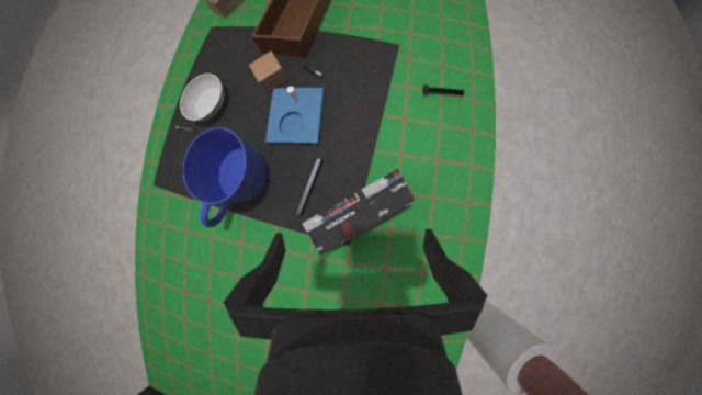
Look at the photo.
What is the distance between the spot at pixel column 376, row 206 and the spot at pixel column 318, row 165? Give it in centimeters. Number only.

9

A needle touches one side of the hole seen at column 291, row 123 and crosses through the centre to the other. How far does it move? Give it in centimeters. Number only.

3

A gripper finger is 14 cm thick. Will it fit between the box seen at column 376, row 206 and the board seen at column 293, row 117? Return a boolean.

false

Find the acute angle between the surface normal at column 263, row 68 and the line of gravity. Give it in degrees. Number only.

0

